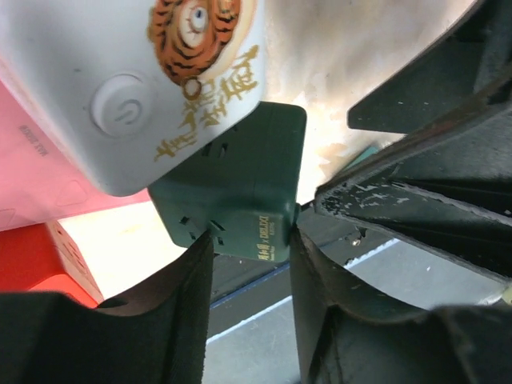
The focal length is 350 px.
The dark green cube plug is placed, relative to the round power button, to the right in this shot.
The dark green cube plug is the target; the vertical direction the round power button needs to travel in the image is down.
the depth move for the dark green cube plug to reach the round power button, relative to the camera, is closer
